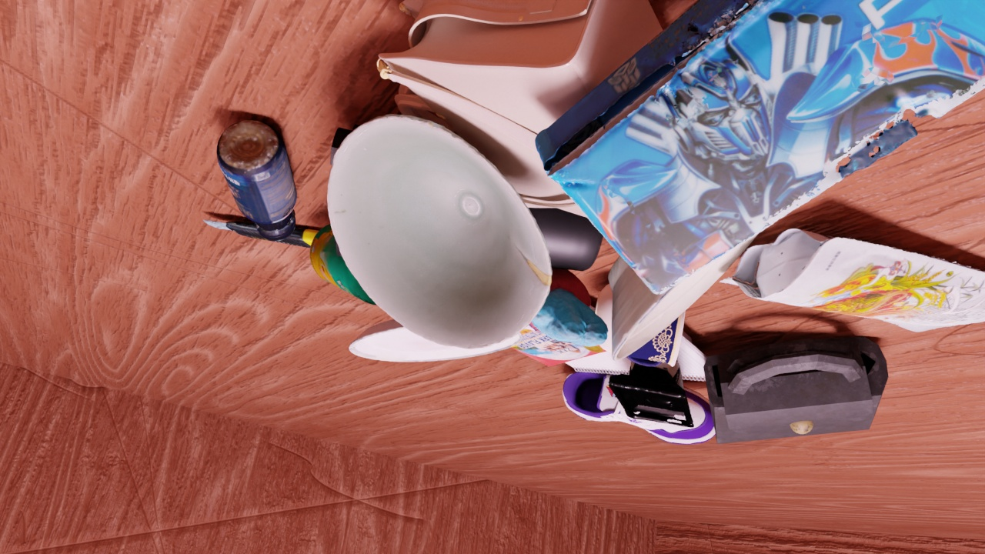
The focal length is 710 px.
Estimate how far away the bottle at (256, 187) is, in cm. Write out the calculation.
Edges: (236, 122), (287, 237)
Physical size: about 11.5 cm
Size in pixels = sqrt((287 - 236)^2 + (237 - 122)^2) = 126 px
Distance from the camera = focal length * physical size / size in pixels = 710 * 11.5 / 126 = 64.8 cm
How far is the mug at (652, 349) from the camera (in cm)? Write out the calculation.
Edges: (596, 308), (681, 343)
Physical size: about 10.0 cm
Size in pixels = sqrt((681 - 596)^2 + (343 - 308)^2) = 92 px
Distance from the camera = focal length * physical size / size in pixels = 710 * 10.0 / 92 = 77.2 cm
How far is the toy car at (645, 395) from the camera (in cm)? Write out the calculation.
Edges: (608, 386), (687, 399)
Physical size: about 10.2 cm
Size in pixels = sqrt((687 - 608)^2 + (399 - 386)^2) = 80 px
Distance from the camera = focal length * physical size / size in pixels = 710 * 10.2 / 80 = 90.5 cm
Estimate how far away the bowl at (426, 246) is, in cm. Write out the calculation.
Edges: (344, 138), (529, 323)
Physical size: about 18.2 cm
Size in pixels = sqrt((529 - 344)^2 + (323 - 138)^2) = 262 px
Distance from the camera = focal length * physical size / size in pixels = 710 * 18.2 / 262 = 49.3 cm
